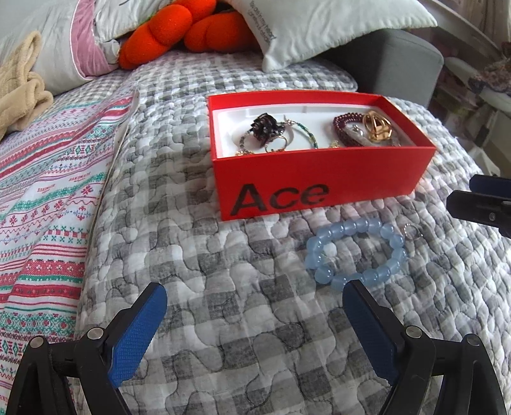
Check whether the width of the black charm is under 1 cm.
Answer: Nope.
